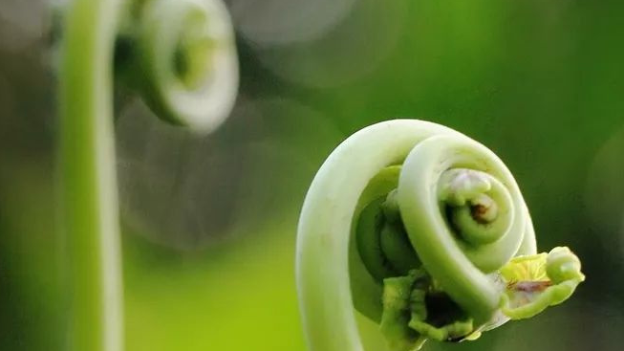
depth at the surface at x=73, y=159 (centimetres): 20
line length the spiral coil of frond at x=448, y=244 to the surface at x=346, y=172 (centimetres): 1
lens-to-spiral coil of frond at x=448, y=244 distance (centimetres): 17
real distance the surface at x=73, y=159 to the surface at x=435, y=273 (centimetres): 5
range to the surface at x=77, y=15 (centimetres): 20
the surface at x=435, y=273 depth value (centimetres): 17
